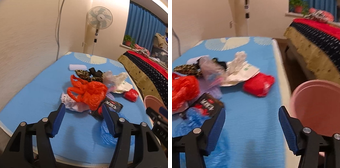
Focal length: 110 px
The distance from the pink bin at (x=329, y=117) to point (x=219, y=130) is 0.394 metres.
The distance from point (x=300, y=42) to point (x=235, y=90) is 0.713 metres.
The distance from point (x=174, y=45) to point (x=324, y=46) is 0.722 metres.
The distance from point (x=262, y=17) to point (x=230, y=51) is 1.257 metres.
Out of point (x=230, y=51) and the pink bin at (x=329, y=117), the one further from the camera is point (x=230, y=51).
The depth of point (x=300, y=42) exceeds that of point (x=235, y=90) by 0.491 metres.
Measured from the camera, the closer of point (x=262, y=17) and point (x=219, y=130) is point (x=219, y=130).
